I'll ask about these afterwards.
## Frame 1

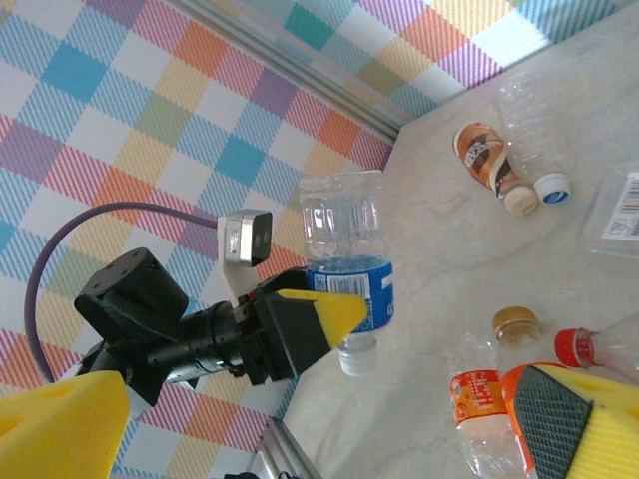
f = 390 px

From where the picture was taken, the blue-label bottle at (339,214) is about 28.4 centimetres away.
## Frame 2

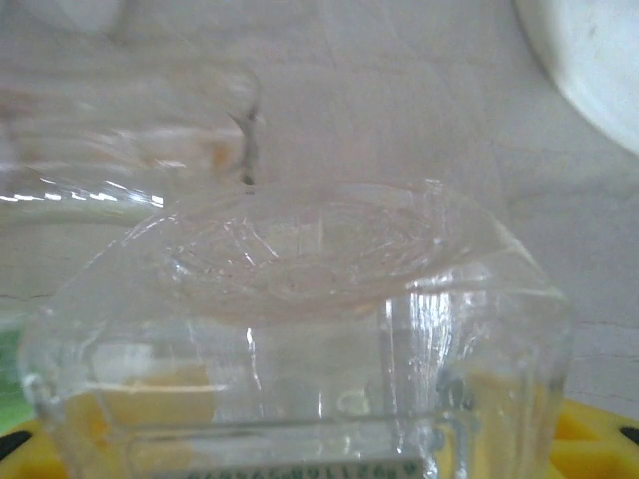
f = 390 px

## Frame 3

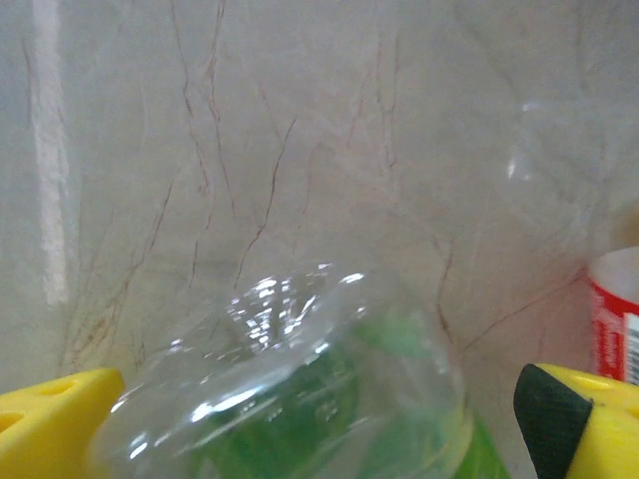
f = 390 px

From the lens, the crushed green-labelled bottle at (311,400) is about 10.1 centimetres away.
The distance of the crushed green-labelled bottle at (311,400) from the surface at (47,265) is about 7.3 centimetres.
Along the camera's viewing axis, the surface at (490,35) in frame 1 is 59.7 centimetres out.
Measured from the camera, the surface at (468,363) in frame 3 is 11.1 centimetres away.
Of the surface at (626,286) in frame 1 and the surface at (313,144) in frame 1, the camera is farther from the surface at (313,144) in frame 1.
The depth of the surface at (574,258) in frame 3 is 10.9 centimetres.
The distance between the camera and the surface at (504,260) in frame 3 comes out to 10.7 centimetres.
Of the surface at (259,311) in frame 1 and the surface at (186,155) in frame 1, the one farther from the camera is the surface at (186,155) in frame 1.
